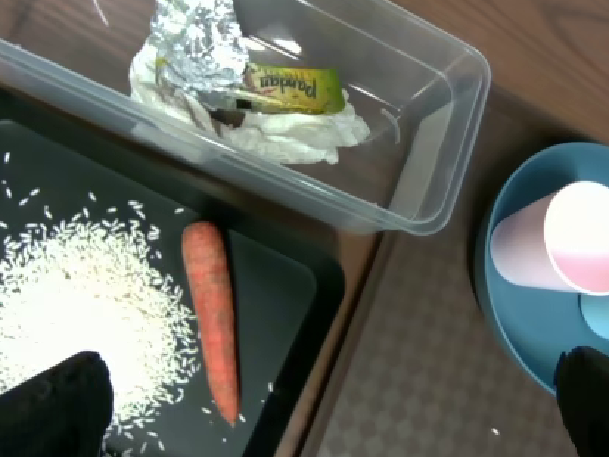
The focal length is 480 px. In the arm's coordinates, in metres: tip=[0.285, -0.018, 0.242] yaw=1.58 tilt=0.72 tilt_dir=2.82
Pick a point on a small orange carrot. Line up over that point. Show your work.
Small orange carrot: pixel (204, 249)
Where the gripper would land: (229, 330)
Gap right in the picture ≈ -0.020 m
Gap up in the picture ≈ 0.051 m
Picture right, in the arm's axes = (cos(yaw), sin(yaw)) = (cos(1.58), sin(1.58)) = (-0.009, 1.000)
Picture up, in the arm's axes = (-sin(yaw), cos(yaw)) = (-1.000, -0.009)
Move = gap right * picture right + gap up * picture up = -0.020 * (-0.009, 1.000) + 0.051 * (-1.000, -0.009) = (-0.051, -0.020) m
Target = tip + move = (0.285, -0.018) + (-0.051, -0.020) = (0.234, -0.038) m
Length of the move = sqrt((-0.051)^2 + (-0.020)^2) = 0.055 m
Lined up before moving (within 0.02 m)? 0.055 >= 0.02, so no
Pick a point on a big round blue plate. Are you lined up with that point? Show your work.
Big round blue plate: pixel (536, 316)
Where the gripper would land: (229, 330)
Gap right in the picture ≈ 0.244 m
Gap up in the picture ≈ 0.011 m
Picture right, in the arm's axes = (cos(yaw), sin(yaw)) = (cos(1.58), sin(1.58)) = (-0.009, 1.000)
Picture up, in the arm's axes = (-sin(yaw), cos(yaw)) = (-1.000, -0.009)
Move = gap right * picture right + gap up * picture up = 0.244 * (-0.009, 1.000) + 0.011 * (-1.000, -0.009) = (-0.013, 0.244) m
Target = tip + move = (0.285, -0.018) + (-0.013, 0.244) = (0.272, 0.226) m
Length of the move = sqrt((-0.013)^2 + 0.244^2) = 0.244 m
Lined up (within 0.02 m)? 0.244 >= 0.02, so no
